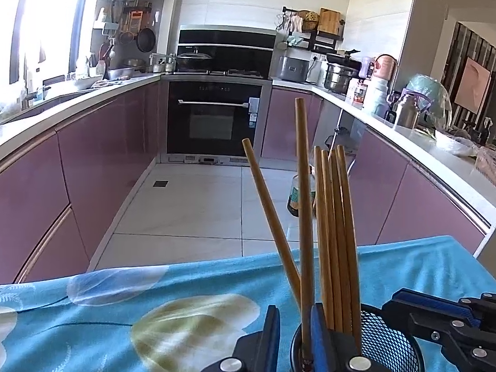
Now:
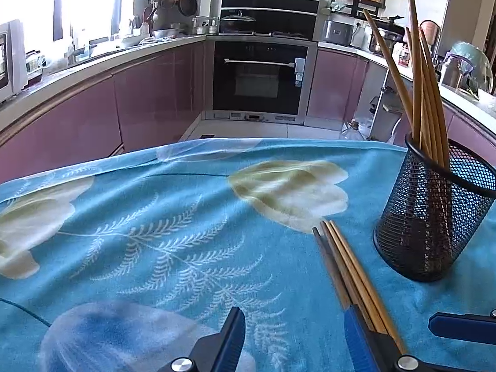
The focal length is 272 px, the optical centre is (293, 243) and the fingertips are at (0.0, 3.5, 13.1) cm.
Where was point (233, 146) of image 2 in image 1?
[137, 281]
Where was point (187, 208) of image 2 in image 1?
out of view
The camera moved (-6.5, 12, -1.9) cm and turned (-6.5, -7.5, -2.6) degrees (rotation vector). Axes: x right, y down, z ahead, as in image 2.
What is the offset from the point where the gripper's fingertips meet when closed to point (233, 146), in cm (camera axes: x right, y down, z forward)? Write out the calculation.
Same point in image 1: (137, 281)
Lens distortion: too large to triangulate
Depth by eye ~ 30.6 cm
Right of the camera ~ -7.3 cm
Down from the camera ~ -11.7 cm
Offset = (right, down, depth) - fingertips = (-7.3, -11.7, 30.6) - (0.0, 3.5, 13.1) = (-7.3, -15.2, 17.5) cm
Between the fingers? no
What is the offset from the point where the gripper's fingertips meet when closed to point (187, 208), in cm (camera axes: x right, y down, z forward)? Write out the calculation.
Same point in image 1: out of view, so can't triangulate
Depth by eye ~ 22.8 cm
Right of the camera ~ -9.5 cm
Down from the camera ~ -3.1 cm
Offset = (right, down, depth) - fingertips = (-9.5, -3.1, 22.8) - (0.0, 3.5, 13.1) = (-9.5, -6.6, 9.7) cm
Between the fingers? no
